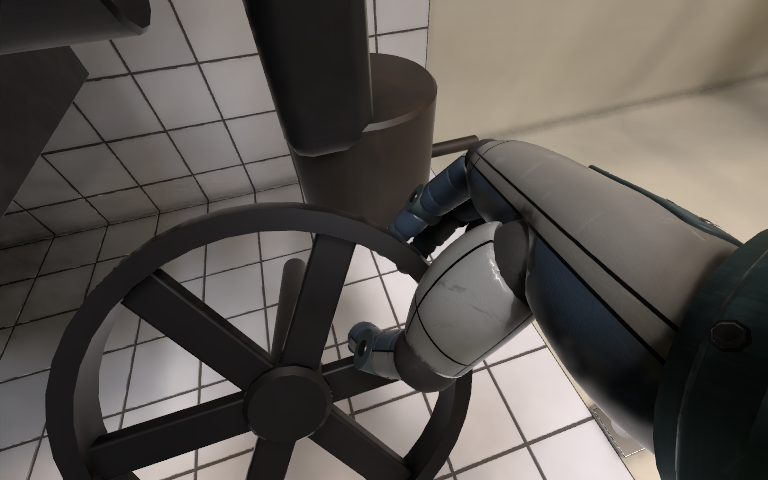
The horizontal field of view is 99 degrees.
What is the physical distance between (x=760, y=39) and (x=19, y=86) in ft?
7.399

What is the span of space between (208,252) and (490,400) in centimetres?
82.0

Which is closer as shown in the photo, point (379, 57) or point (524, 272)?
point (524, 272)

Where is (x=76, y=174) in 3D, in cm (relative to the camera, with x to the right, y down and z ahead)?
(-84.0, -17.9, 89.7)

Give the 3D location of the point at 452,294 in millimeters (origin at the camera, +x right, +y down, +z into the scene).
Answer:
(18, 14, 85)

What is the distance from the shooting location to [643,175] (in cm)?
109.1

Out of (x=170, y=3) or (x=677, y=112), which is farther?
(x=677, y=112)

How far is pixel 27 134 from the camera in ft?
1.415

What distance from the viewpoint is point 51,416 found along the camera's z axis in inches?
5.53

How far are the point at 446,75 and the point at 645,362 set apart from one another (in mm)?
1115

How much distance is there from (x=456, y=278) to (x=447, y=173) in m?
0.068

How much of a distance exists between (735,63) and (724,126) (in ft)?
1.207

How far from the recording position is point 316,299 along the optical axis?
0.160m

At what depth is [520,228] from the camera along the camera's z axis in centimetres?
8.1

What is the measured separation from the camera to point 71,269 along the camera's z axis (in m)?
0.917

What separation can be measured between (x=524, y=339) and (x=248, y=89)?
0.930 meters

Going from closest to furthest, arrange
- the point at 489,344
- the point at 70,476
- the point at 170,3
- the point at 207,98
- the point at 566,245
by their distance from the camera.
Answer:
the point at 566,245
the point at 489,344
the point at 70,476
the point at 170,3
the point at 207,98

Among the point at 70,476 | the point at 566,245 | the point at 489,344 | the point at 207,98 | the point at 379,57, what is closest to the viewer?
the point at 566,245

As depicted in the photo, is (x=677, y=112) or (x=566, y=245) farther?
(x=677, y=112)

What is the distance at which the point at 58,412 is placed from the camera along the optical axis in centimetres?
14.1

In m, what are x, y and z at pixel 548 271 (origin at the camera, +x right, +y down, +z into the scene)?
(0.034, 0.006, 0.067)

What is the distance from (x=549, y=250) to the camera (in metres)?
0.069

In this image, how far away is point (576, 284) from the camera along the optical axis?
6.1cm
